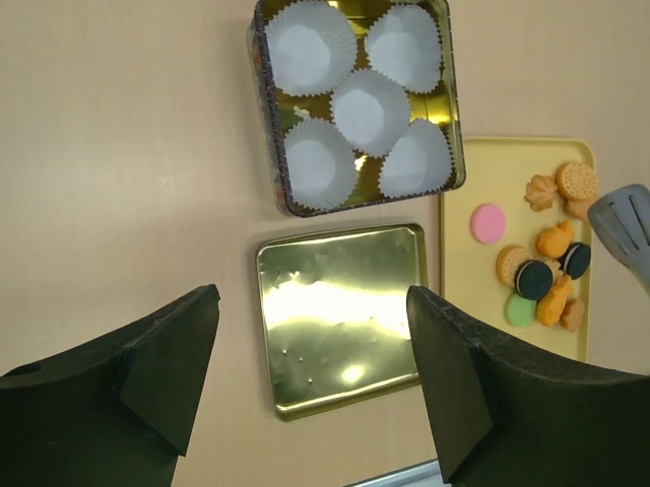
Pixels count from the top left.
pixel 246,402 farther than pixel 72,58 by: 7 cm
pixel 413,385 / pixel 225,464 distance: 20 cm
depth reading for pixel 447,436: 11 cm
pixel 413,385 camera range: 43 cm
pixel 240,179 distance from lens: 35 cm
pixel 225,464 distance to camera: 37 cm
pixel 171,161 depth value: 33 cm
